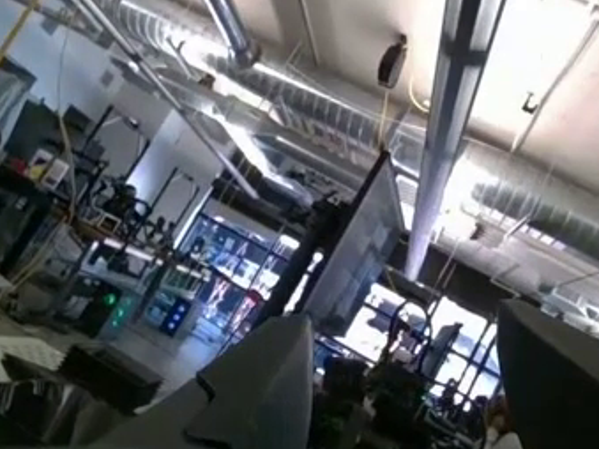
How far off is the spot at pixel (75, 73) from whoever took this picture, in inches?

217

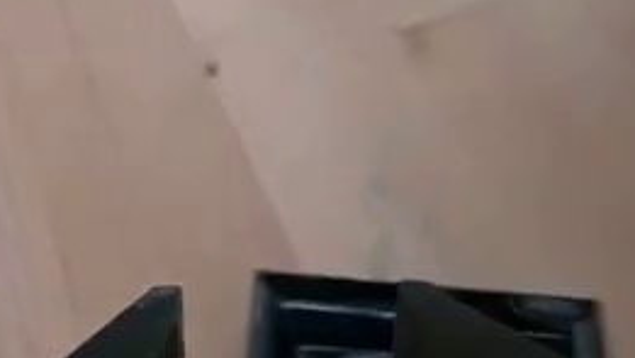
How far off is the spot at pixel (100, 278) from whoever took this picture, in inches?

6

